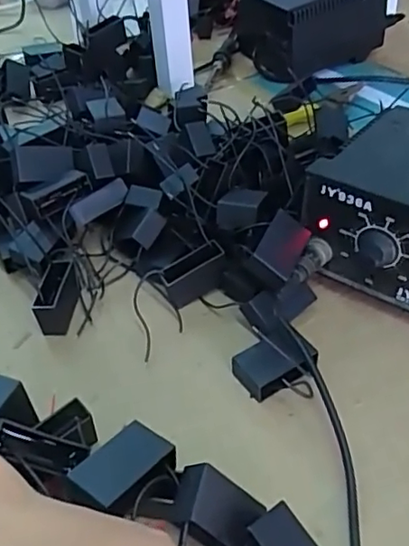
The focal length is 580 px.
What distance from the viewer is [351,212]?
380 mm

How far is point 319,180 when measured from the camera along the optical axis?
381mm

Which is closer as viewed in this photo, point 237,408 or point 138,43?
point 237,408

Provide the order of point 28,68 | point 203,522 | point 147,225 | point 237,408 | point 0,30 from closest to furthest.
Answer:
point 203,522 → point 237,408 → point 147,225 → point 28,68 → point 0,30

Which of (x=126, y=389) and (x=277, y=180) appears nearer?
(x=126, y=389)

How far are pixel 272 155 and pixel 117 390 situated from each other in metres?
0.230

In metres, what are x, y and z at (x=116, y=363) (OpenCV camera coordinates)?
(-0.059, 0.061, 0.389)

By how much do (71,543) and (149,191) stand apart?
0.981 feet

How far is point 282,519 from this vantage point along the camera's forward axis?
0.283 metres

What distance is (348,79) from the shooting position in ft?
2.149

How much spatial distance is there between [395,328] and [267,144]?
18.3cm

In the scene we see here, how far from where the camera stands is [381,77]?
64.7 centimetres

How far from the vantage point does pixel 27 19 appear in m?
0.864

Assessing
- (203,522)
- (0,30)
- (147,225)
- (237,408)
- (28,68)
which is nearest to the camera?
(203,522)

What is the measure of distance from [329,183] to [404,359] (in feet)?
0.414

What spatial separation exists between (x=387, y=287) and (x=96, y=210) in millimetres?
226

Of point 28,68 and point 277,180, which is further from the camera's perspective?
point 28,68

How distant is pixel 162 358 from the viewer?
39.0 cm

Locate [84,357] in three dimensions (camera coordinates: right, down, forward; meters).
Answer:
(-0.082, 0.057, 0.395)

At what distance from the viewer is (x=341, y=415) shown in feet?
1.154

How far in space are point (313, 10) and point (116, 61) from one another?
22.9 centimetres

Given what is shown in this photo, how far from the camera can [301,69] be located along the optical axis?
680mm

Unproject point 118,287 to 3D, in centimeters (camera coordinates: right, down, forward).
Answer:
(-6.6, 1.0, 44.2)
